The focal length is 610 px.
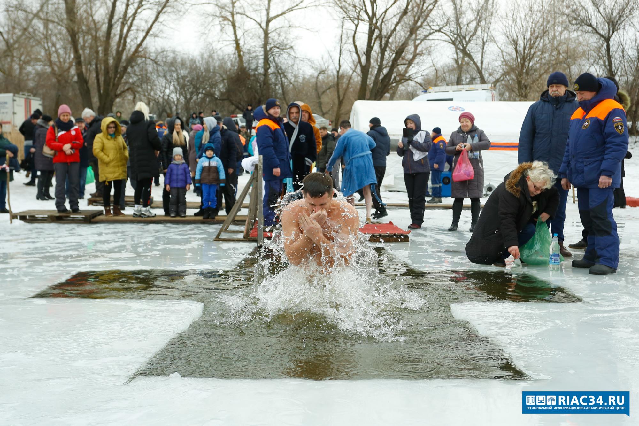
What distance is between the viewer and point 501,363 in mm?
3373

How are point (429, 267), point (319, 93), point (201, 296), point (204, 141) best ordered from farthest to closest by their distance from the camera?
point (319, 93) → point (204, 141) → point (429, 267) → point (201, 296)

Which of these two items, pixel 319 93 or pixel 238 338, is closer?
pixel 238 338

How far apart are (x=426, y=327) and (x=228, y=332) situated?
131 centimetres

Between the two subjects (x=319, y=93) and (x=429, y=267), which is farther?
(x=319, y=93)

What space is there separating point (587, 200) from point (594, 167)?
477mm

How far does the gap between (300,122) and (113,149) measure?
3.39 m

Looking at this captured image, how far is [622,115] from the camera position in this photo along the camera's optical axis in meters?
5.79

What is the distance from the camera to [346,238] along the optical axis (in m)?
4.64

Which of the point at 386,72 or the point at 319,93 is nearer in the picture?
the point at 386,72

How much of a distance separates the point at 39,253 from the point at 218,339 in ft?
14.1

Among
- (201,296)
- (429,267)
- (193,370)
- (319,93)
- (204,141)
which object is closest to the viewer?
(193,370)

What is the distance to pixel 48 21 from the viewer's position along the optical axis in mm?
24453

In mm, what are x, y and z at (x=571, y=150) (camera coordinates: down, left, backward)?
(-631, -2554, -6188)

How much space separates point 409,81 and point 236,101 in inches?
359

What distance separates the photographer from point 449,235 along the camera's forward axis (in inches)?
343

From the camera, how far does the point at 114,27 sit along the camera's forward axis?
2708 centimetres

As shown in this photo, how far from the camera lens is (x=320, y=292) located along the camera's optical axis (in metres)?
4.64

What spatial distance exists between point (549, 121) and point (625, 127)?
3.62 ft

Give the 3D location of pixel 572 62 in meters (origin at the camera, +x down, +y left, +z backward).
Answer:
(-6.99, -11.74, -28.38)

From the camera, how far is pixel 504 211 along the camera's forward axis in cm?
593

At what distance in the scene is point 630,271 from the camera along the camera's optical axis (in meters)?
6.06

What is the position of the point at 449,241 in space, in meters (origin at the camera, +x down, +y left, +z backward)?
(0.38, -1.75, -8.20)
